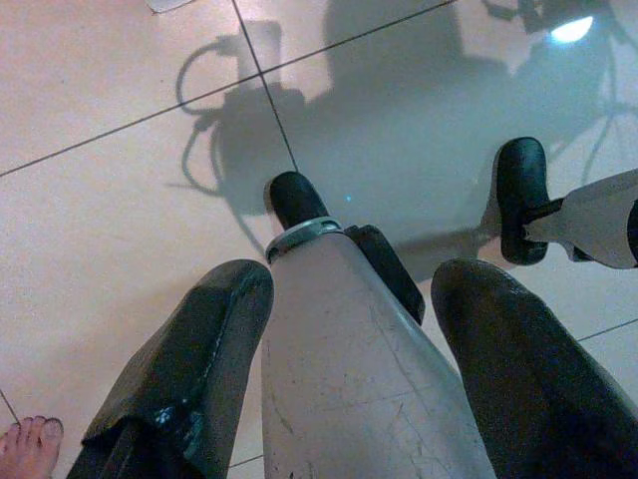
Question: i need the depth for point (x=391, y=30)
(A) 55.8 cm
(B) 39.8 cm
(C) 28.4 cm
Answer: A

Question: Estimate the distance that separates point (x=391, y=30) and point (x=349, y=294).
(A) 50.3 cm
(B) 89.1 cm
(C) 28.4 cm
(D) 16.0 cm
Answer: A

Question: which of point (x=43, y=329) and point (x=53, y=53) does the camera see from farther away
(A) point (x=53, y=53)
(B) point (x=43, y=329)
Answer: B

